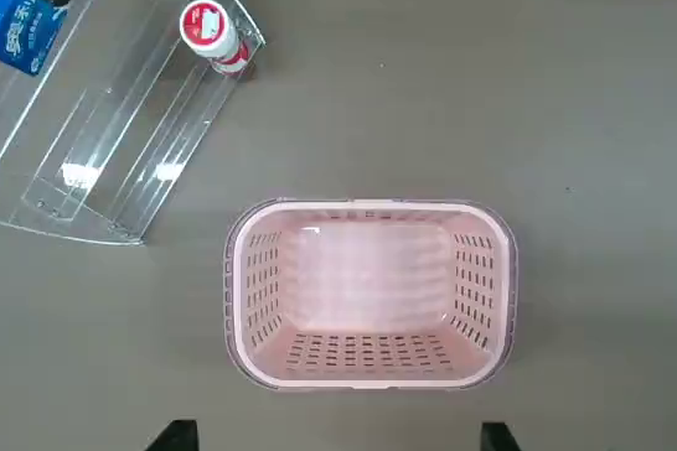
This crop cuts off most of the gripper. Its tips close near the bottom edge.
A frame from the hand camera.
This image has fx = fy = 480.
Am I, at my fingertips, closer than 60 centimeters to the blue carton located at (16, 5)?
Yes.
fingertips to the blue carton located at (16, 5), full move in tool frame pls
27.5 centimeters left, 23.3 centimeters up and 25.1 centimeters forward.
